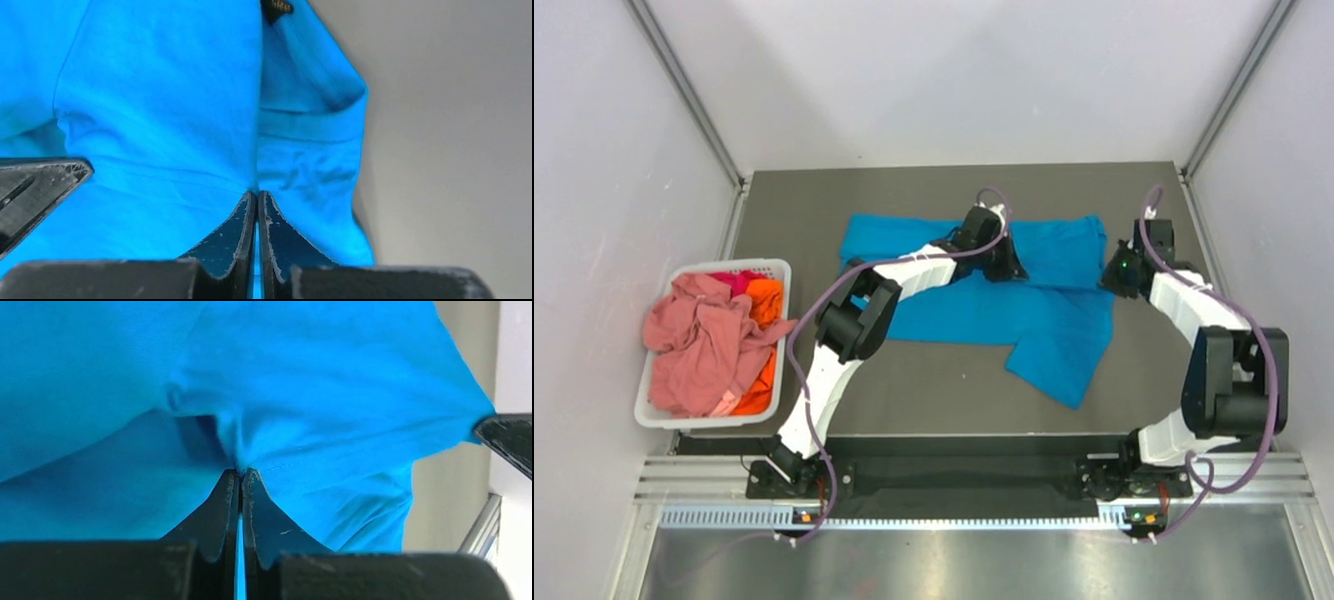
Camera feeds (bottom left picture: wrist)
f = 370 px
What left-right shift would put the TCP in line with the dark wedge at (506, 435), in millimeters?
146 right

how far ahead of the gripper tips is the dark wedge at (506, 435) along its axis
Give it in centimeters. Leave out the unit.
4.6

